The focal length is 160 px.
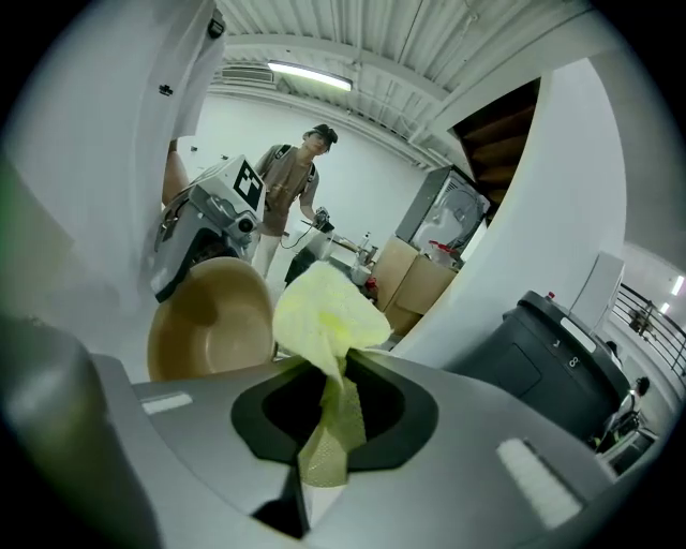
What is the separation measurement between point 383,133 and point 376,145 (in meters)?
0.307

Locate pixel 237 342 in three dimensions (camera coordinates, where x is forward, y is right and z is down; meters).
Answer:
(0.113, -0.085, 0.058)

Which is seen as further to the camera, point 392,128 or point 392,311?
point 392,128

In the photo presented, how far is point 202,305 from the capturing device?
108mm

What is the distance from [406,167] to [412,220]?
6.454 ft

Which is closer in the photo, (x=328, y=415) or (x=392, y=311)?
(x=328, y=415)

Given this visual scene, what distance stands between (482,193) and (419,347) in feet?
5.001

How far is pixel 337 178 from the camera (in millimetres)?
2852

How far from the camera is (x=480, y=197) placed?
3.823 feet

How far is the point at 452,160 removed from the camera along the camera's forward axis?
2.004 m

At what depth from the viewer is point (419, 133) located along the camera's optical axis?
169.4 cm

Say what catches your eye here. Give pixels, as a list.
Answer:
- cloth (325, 323)
- person (291, 188)

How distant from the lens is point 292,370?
0.075 metres

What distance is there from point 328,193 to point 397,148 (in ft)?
5.078

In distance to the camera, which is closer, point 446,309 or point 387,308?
point 446,309

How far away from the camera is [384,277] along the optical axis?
94.1 cm

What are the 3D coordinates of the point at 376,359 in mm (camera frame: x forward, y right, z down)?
(86, 20, 51)

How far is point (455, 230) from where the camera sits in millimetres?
1285
